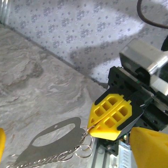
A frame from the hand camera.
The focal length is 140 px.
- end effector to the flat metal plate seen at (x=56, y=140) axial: 0.202 m.
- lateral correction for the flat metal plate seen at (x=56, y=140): Left: 0.027 m.
